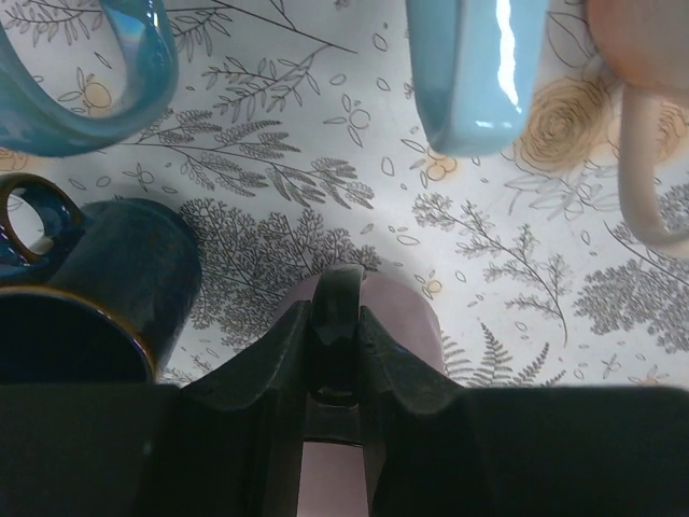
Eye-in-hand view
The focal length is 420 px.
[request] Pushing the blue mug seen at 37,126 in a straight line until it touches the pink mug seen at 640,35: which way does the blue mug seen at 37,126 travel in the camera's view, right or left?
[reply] right
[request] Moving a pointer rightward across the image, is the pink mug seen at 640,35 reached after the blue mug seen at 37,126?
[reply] yes
